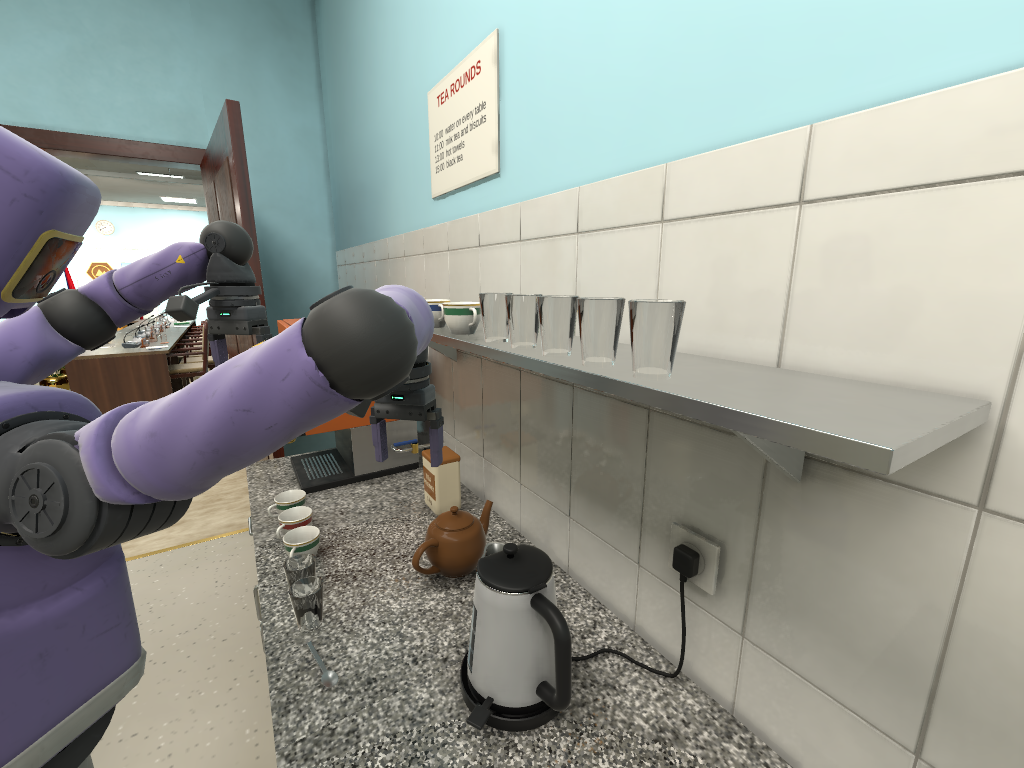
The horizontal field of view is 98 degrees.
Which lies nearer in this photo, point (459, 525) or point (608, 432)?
point (608, 432)

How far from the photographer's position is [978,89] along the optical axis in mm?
396

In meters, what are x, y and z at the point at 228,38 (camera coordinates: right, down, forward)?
(-1.443, -1.759, 2.277)

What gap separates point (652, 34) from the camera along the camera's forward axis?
67.6cm

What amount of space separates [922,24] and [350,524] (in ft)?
4.461

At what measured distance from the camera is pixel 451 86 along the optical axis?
121.5cm

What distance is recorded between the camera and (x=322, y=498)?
4.483 ft

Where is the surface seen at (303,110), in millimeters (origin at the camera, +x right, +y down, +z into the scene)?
(-1168, -1532, 2505)

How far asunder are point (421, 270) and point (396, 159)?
459mm

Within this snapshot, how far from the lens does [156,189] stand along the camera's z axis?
837.0 centimetres

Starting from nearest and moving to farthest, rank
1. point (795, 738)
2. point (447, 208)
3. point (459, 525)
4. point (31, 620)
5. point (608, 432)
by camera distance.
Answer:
point (31, 620)
point (795, 738)
point (608, 432)
point (459, 525)
point (447, 208)

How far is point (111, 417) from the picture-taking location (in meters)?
0.327

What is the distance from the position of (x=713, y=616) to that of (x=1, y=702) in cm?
81.3

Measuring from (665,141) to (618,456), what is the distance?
0.532 m

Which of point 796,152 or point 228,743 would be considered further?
point 228,743

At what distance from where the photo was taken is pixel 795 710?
0.610 m

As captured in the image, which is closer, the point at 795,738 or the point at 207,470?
the point at 207,470

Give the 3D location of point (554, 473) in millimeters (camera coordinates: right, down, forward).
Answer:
(98, 206, 1031)

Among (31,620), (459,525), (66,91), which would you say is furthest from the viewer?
(66,91)

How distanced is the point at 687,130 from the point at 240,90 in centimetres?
265.6

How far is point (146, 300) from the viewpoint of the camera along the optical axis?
24.45 inches

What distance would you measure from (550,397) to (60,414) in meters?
0.783

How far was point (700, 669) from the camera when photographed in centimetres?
74.1
